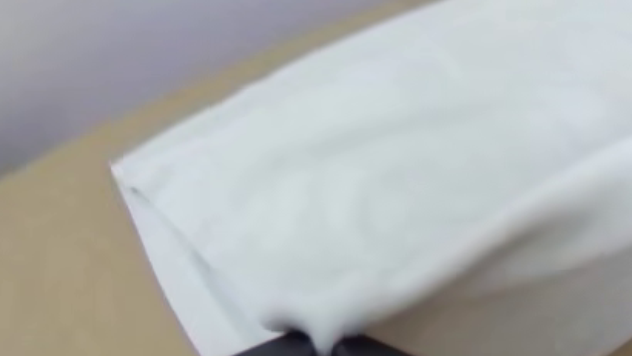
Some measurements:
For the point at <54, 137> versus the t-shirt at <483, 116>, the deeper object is the point at <54, 137>.
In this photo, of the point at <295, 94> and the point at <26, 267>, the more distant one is the point at <295, 94>.
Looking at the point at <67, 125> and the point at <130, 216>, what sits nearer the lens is the point at <130, 216>.
